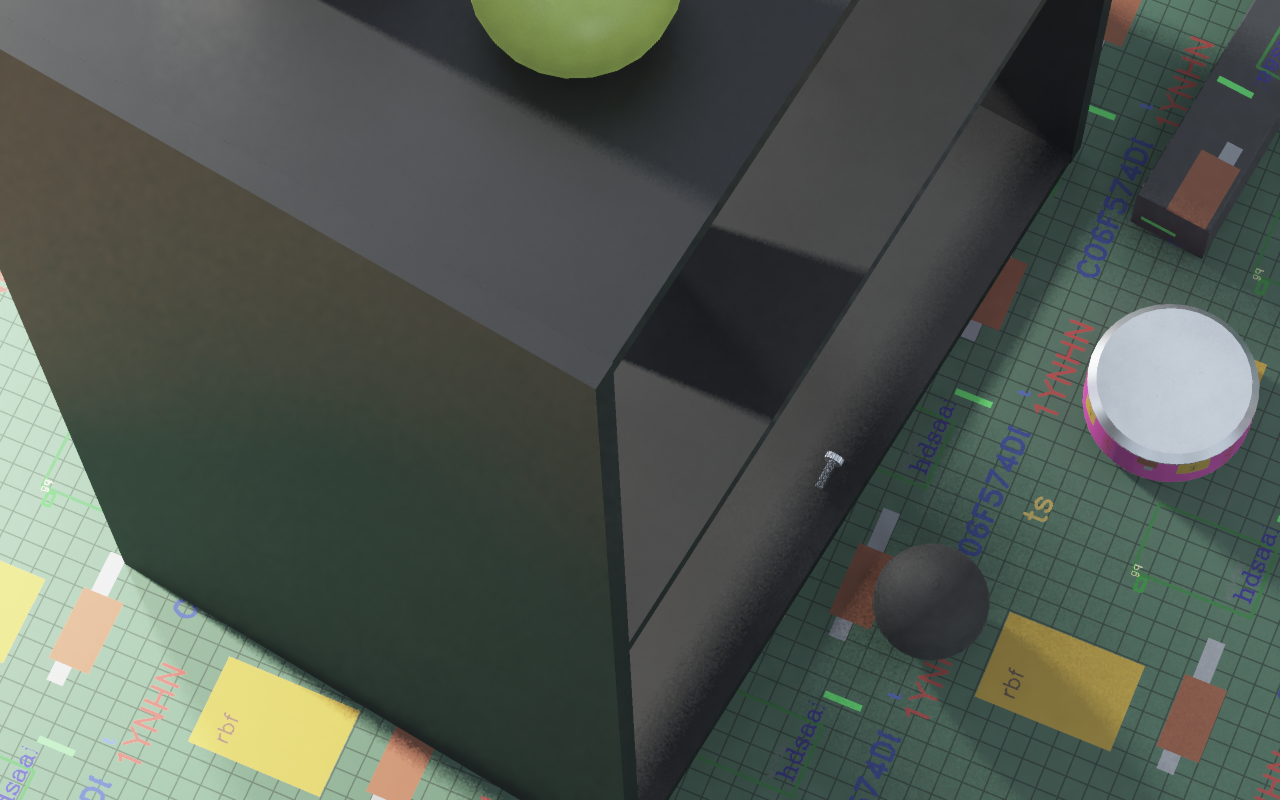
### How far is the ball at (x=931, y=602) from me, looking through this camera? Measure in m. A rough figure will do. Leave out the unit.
1.9

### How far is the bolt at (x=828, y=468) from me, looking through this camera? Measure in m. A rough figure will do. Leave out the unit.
2.0

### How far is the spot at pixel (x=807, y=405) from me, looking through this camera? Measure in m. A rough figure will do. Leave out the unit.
2.0

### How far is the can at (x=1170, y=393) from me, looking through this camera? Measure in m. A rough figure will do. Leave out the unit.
2.0

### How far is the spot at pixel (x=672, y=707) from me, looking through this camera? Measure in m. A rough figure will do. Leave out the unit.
2.0

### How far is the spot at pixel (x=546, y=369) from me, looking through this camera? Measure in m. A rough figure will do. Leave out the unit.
1.4

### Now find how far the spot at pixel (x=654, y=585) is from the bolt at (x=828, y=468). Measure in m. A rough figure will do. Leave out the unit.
0.4

